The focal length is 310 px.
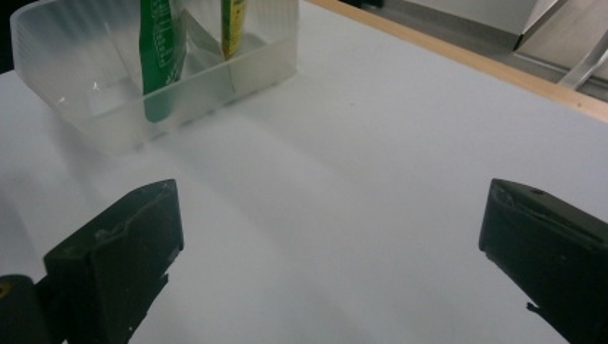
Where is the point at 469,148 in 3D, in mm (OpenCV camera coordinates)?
(141, -20, 264)

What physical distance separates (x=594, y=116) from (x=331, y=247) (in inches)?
10.57

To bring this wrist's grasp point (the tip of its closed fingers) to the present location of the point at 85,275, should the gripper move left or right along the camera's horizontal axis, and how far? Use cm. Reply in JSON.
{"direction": "left", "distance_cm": 4.7}

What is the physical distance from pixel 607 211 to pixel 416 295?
0.510 feet

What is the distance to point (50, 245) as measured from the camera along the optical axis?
23.3 cm

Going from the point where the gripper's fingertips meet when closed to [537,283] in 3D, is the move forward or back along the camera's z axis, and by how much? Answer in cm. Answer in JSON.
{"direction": "back", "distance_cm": 4.3}

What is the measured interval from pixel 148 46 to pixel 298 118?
13.8 centimetres

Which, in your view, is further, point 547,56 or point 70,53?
point 547,56

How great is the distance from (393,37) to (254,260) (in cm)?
31.2

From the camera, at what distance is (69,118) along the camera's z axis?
240 mm

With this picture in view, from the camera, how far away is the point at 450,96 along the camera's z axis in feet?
0.999

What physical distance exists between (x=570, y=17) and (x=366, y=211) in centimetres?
200.2

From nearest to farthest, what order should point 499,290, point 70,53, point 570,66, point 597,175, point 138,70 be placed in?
point 499,290
point 597,175
point 70,53
point 138,70
point 570,66

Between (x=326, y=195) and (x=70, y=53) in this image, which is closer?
(x=326, y=195)

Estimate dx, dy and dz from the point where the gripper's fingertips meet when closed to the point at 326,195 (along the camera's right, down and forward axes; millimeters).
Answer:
(9, 12, 131)

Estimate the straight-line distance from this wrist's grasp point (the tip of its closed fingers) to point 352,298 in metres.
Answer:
0.112

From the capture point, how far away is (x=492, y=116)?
0.285m

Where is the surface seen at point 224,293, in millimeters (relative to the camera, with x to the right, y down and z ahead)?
(-52, 79, 203)

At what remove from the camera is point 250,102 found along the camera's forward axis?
31.8cm

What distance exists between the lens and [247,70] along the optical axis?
297 millimetres

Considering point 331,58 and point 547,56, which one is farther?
point 547,56

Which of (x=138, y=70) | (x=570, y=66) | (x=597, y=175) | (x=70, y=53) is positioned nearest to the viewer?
(x=597, y=175)

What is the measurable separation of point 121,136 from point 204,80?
8.7 centimetres

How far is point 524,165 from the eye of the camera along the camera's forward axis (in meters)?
0.249

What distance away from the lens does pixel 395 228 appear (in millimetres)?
222

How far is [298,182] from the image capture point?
0.829 ft

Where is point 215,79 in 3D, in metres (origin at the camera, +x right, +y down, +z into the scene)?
(-0.080, -0.084, 0.283)
